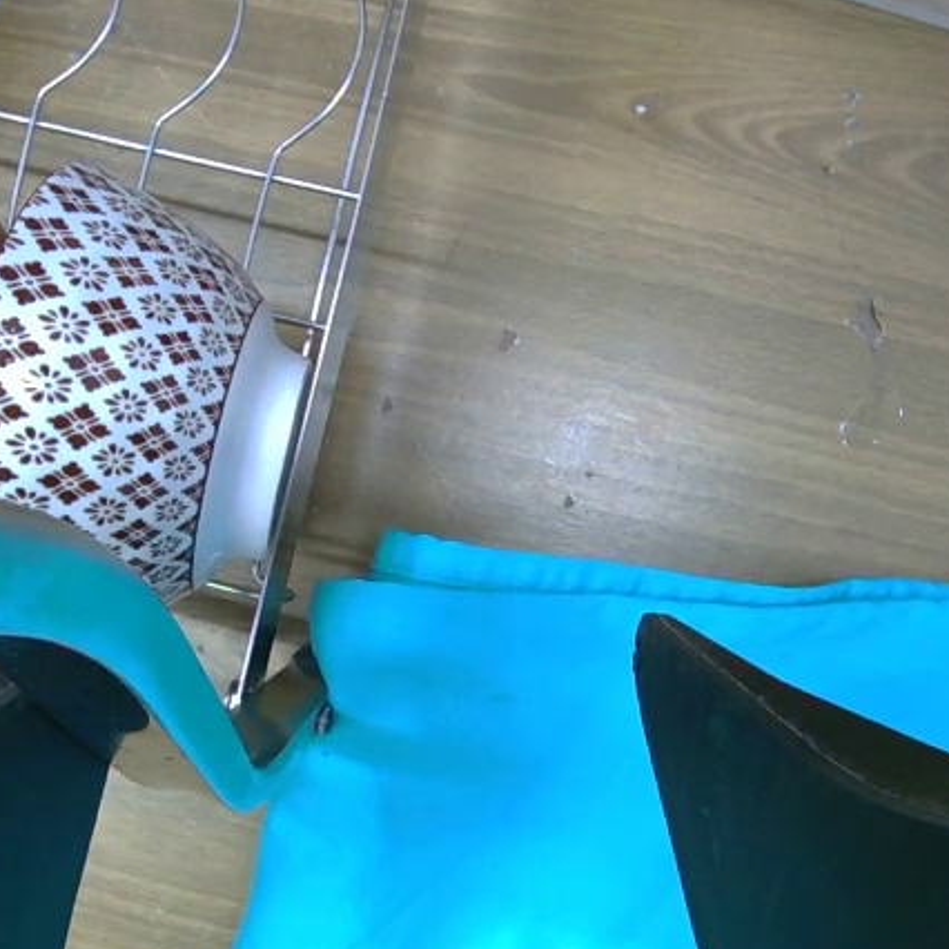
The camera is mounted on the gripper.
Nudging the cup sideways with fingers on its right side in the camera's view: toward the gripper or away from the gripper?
Away from the gripper
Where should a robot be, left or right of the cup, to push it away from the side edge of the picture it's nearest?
Left
